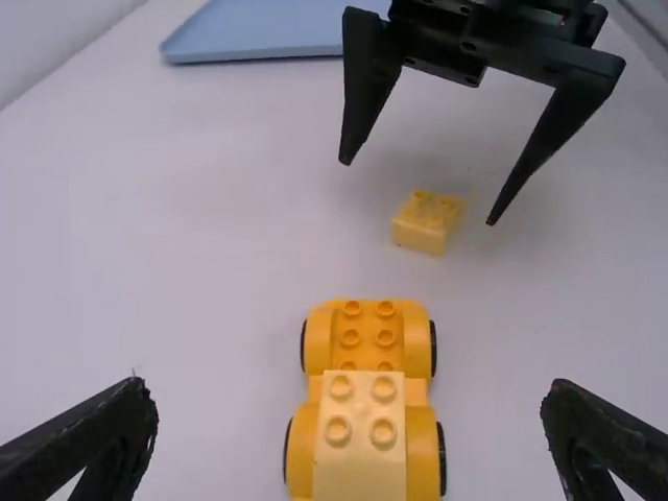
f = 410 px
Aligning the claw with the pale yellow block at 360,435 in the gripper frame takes 6 mm right and 48 mm down.
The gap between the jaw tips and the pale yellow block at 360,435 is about 58 mm.
